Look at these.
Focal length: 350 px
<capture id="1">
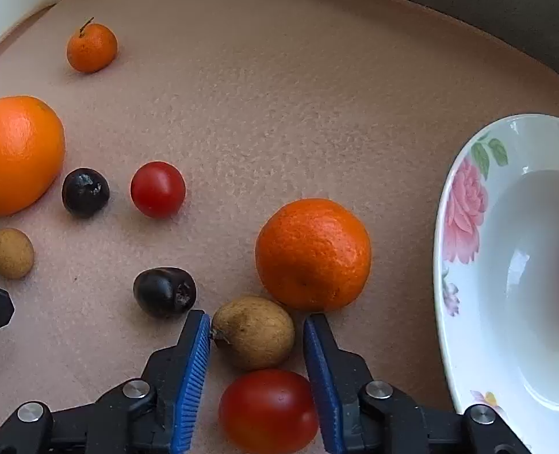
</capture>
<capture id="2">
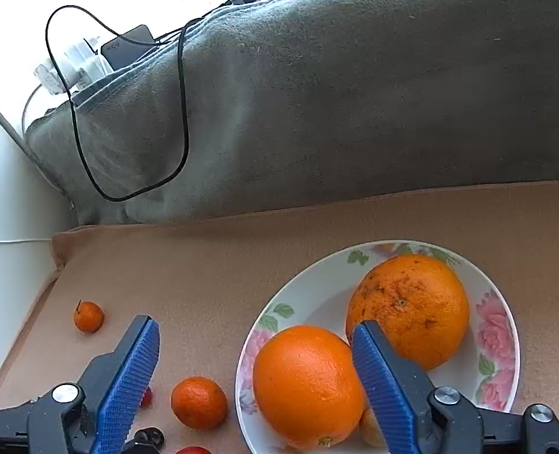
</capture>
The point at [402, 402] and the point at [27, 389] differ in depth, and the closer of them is the point at [402, 402].
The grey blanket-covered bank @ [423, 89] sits 21 cm from the camera.
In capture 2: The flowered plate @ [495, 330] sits 17 cm from the camera.
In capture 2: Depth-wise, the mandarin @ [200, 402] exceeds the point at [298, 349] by 4 cm.
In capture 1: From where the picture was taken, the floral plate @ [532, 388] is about 11 cm away.
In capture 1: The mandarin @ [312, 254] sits 11 cm from the camera.
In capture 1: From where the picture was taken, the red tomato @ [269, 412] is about 10 cm away.
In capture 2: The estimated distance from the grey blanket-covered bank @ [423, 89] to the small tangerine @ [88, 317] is 40 cm.
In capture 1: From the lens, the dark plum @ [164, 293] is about 12 cm away.
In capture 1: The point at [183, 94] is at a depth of 19 cm.
